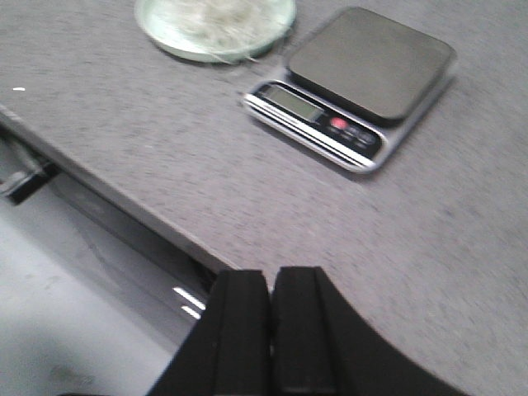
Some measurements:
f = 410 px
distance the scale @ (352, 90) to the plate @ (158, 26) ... 9.6 inches
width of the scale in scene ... 5.6 inches
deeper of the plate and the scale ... The plate
